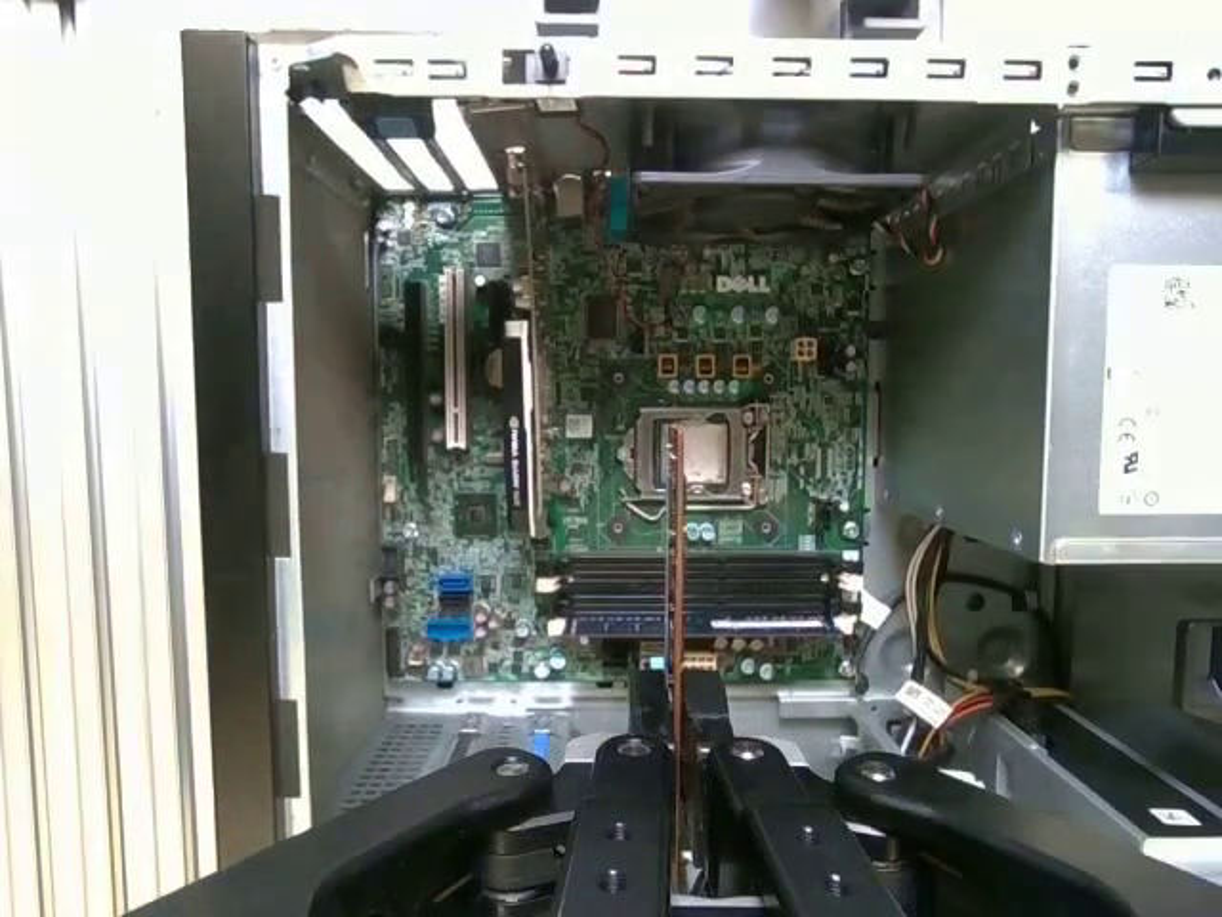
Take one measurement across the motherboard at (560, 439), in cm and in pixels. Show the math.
True size ≈ 24.2 cm
Edges: (382, 439), (863, 439)
Apparent size = 863 − 382 = 481 px
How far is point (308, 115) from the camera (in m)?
0.272
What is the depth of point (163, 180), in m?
0.380
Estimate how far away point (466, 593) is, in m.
0.378
